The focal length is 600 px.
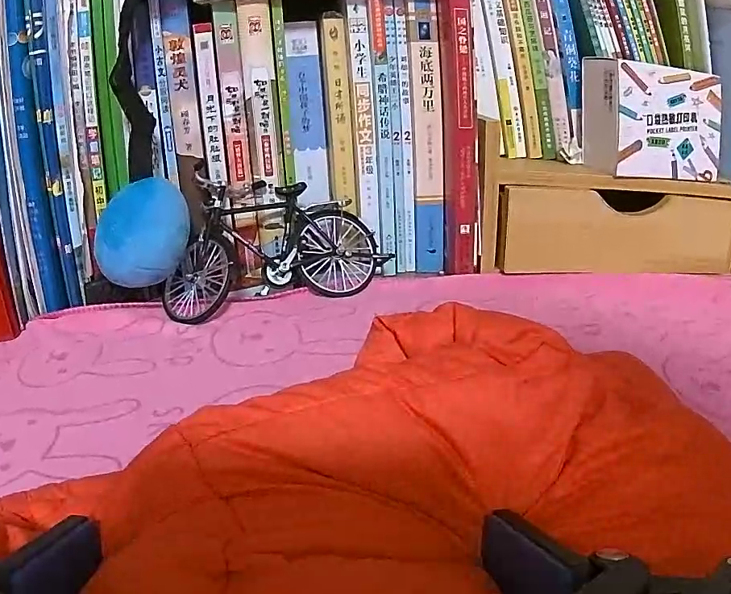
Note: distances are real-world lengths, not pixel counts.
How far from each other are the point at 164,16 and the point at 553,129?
1.074 feet

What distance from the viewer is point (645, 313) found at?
1.360 ft

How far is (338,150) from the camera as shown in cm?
46.2

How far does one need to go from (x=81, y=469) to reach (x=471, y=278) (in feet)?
1.040

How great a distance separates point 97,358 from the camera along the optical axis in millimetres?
360

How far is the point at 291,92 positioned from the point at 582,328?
0.270 metres

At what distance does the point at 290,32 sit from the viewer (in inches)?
17.26

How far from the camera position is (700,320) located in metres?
0.406

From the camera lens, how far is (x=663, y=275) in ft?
1.559

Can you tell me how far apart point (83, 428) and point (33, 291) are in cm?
17.7

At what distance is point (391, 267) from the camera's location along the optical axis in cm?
48.8

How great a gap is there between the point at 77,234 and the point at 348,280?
0.204 m

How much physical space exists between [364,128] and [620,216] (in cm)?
21.5

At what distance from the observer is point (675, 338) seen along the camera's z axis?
38.0cm

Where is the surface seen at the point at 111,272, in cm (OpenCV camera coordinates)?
(-17.0, -2.0, 38.2)

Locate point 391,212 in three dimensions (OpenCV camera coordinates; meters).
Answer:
(0.021, -0.068, 0.478)

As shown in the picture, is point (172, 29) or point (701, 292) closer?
point (172, 29)

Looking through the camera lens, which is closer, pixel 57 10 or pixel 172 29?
pixel 57 10

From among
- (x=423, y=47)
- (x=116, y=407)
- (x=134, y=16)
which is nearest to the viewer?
(x=116, y=407)

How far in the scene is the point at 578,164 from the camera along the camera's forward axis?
1.607 ft

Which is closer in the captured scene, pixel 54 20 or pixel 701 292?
pixel 54 20

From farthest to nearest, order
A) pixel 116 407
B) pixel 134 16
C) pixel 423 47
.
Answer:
pixel 423 47, pixel 134 16, pixel 116 407

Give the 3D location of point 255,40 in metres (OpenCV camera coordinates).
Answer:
(-0.075, -0.190, 0.410)
